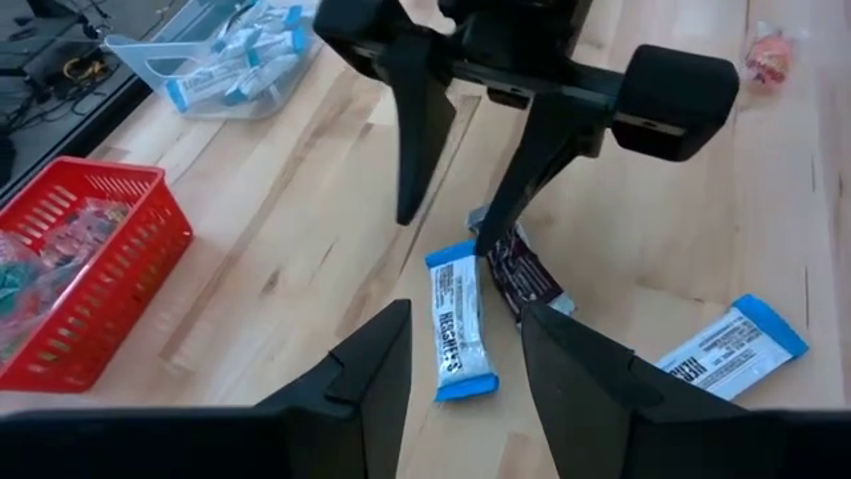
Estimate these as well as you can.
- Is the dark brown bar to the right of the parallel jaws?
= Yep
- Measured from the camera's view, what's the offset of the blue-and-white packet at pixel <456, 326> from the dark brown bar at pixel <527, 282> in left/right, up/down and forward/back? (in mm) Roughly is fine.
= 38 to the left / 22 down / 7 back
